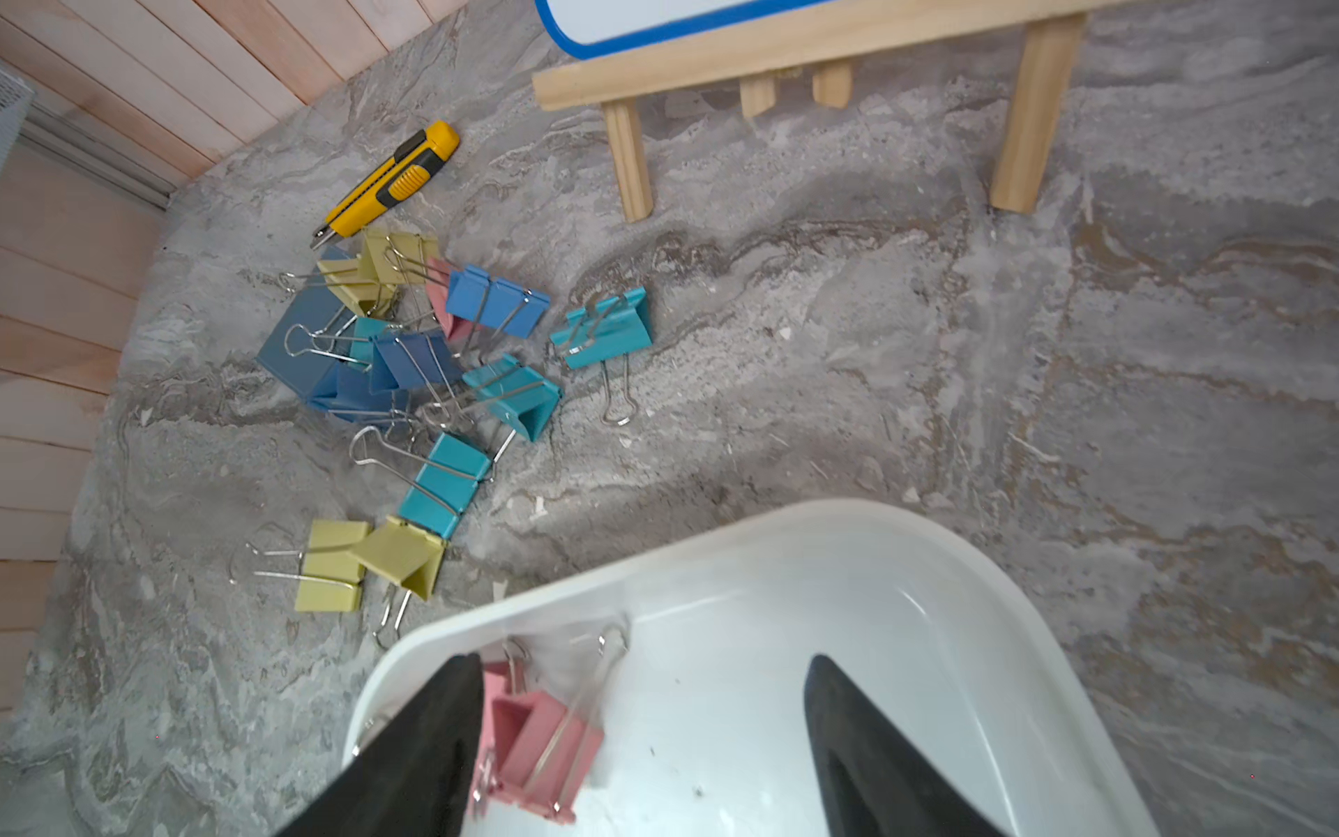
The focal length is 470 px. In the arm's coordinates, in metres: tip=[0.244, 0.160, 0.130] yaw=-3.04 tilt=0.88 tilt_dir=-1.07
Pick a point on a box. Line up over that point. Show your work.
Box: at (797, 616)
Spot straight below the gripper: (764, 630)
Offset right in the picture ≈ 0.014 m
Offset up in the picture ≈ 0.006 m
Picture right, in the arm's axes = (cos(yaw), sin(yaw)) = (cos(-3.04), sin(-3.04)) = (-0.995, -0.101)
Picture up, in the arm's axes = (-sin(yaw), cos(yaw)) = (0.101, -0.995)
Move = offset right · picture right + offset up · picture up = 0.014 · (-0.995, -0.101) + 0.006 · (0.101, -0.995) = (-0.013, -0.007) m
New position = tip + move = (0.244, 0.160) + (-0.013, -0.007) = (0.231, 0.153) m
Distance to move = √((-0.013)² + (-0.007)²) = 0.015 m
Lined up already (within 0.02 m)? 0.015 < 0.02, so yes
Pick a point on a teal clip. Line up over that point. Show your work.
Teal clip: at (605, 330)
Spot straight below the gripper: (764, 630)
Offset right in the picture ≈ -0.070 m
Offset up in the picture ≈ 0.137 m
Picture right, in the arm's axes = (cos(yaw), sin(yaw)) = (cos(-3.04), sin(-3.04)) = (-0.995, -0.101)
Picture up, in the arm's axes = (-sin(yaw), cos(yaw)) = (0.101, -0.995)
Move = offset right · picture right + offset up · picture up = -0.070 · (-0.995, -0.101) + 0.137 · (0.101, -0.995) = (0.083, -0.129) m
New position = tip + move = (0.244, 0.160) + (0.083, -0.129) = (0.327, 0.031) m
Distance to move = √(0.083² + (-0.129)²) = 0.153 m
Lined up already (within 0.02 m)? 0.153 ≥ 0.02, so no
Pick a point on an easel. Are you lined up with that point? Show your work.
Easel: at (630, 145)
Spot straight below the gripper: (764, 630)
Offset right in the picture ≈ -0.045 m
Offset up in the picture ≈ 0.221 m
Picture right, in the arm's axes = (cos(yaw), sin(yaw)) = (cos(-3.04), sin(-3.04)) = (-0.995, -0.101)
Picture up, in the arm's axes = (-sin(yaw), cos(yaw)) = (0.101, -0.995)
Move = offset right · picture right + offset up · picture up = -0.045 · (-0.995, -0.101) + 0.221 · (0.101, -0.995) = (0.067, -0.215) m
New position = tip + move = (0.244, 0.160) + (0.067, -0.215) = (0.311, -0.055) m
Distance to move = √(0.067² + (-0.215)²) = 0.225 m
Lined up (within 0.02 m)? 0.225 ≥ 0.02, so no
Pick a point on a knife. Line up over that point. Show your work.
Knife: at (391, 182)
Spot straight below the gripper: (764, 630)
Offset right in the picture ≈ -0.274 m
Offset up in the picture ≈ 0.303 m
Picture right, in the arm's axes = (cos(yaw), sin(yaw)) = (cos(-3.04), sin(-3.04)) = (-0.995, -0.101)
Picture up, in the arm's axes = (-sin(yaw), cos(yaw)) = (0.101, -0.995)
Move = offset right · picture right + offset up · picture up = -0.274 · (-0.995, -0.101) + 0.303 · (0.101, -0.995) = (0.303, -0.274) m
New position = tip + move = (0.244, 0.160) + (0.303, -0.274) = (0.547, -0.114) m
Distance to move = √(0.303² + (-0.274)²) = 0.409 m
Lined up already (within 0.02 m)? 0.409 ≥ 0.02, so no
